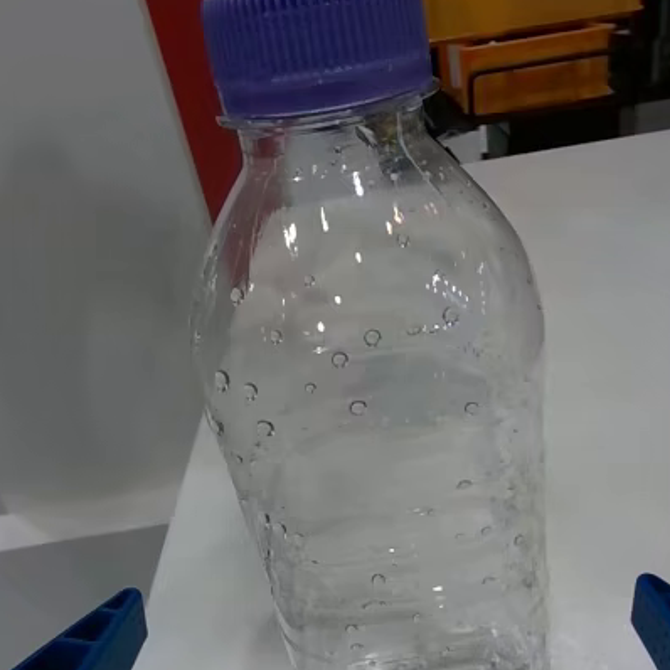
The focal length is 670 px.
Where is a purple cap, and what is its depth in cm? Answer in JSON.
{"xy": [319, 44], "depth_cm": 8.2}
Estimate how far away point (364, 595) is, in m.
0.117
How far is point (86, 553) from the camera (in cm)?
109.1
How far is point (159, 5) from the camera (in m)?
0.852
